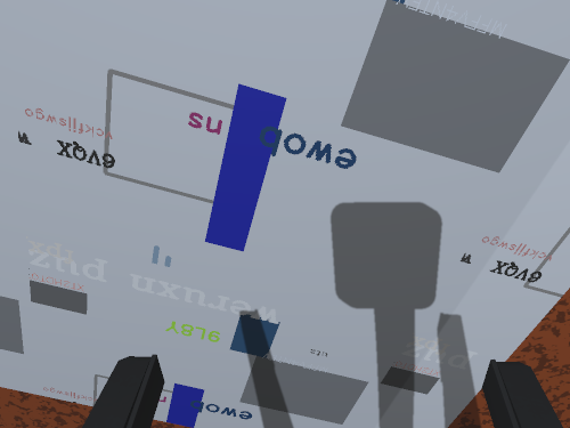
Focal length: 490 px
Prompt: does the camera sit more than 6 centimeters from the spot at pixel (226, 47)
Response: Yes.

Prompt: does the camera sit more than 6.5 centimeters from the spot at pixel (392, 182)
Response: Yes.

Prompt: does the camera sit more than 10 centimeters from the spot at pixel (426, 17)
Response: Yes.

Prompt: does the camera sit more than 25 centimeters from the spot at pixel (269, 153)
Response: No.

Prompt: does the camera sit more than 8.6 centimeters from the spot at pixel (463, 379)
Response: Yes.

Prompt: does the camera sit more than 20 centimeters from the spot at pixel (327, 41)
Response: No.

